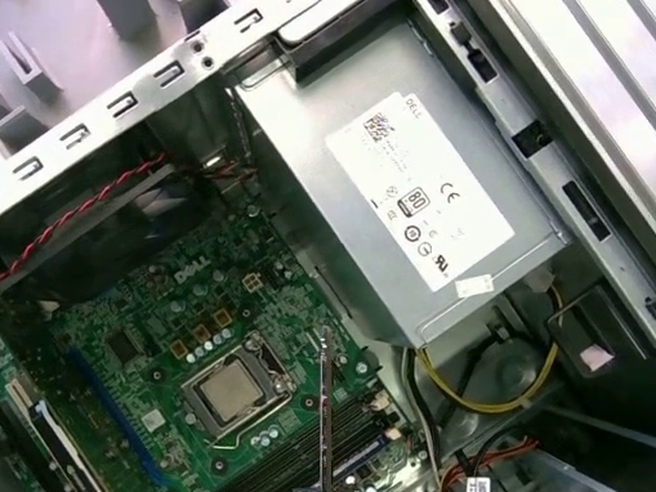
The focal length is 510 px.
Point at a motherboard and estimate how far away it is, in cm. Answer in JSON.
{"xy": [150, 407], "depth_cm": 35.0}
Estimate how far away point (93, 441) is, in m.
0.294
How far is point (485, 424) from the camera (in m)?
0.360
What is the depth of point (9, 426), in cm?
33.9
